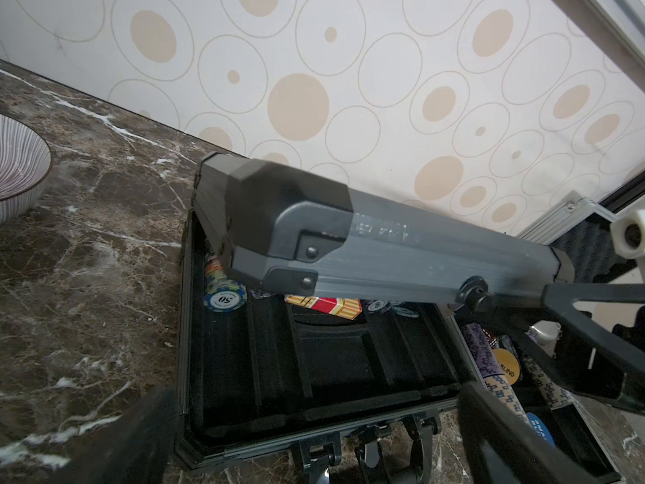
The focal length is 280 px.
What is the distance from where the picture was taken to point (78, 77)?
1.330 ft

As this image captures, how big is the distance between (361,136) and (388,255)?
432mm

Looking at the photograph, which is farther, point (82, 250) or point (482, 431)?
point (82, 250)

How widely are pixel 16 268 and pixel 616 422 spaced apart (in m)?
0.896

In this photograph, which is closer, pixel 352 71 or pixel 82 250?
pixel 82 250

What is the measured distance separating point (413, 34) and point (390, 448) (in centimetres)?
51.3

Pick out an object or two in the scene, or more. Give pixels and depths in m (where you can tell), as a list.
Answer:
- card pack [323,305]
- latch [318,471]: 0.211 m

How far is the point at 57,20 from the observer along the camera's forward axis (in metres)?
0.361

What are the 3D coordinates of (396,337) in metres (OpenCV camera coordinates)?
(0.093, 0.112, 0.360)

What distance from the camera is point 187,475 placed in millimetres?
202

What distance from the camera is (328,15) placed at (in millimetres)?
400

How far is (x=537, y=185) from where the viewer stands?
66.8 cm

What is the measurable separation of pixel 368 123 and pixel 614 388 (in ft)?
1.480

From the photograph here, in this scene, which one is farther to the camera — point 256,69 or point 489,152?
point 489,152

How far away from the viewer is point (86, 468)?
6.0 centimetres

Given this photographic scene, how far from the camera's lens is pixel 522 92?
511 millimetres

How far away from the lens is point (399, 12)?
1.338ft

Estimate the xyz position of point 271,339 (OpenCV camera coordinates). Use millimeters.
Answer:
(-52, 92, 286)
